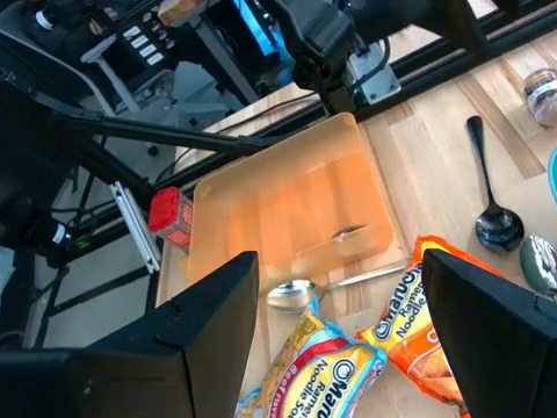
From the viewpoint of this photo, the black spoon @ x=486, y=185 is 39.9 cm away.
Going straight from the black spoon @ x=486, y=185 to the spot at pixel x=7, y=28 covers 223.8 cm.
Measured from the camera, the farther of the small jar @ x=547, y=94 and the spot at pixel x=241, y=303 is the small jar @ x=547, y=94.
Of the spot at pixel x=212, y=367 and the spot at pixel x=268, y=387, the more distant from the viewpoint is the spot at pixel x=268, y=387.
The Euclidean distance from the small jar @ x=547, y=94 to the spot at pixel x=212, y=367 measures 45.7 cm.
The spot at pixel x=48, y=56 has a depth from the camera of 192.3 cm.
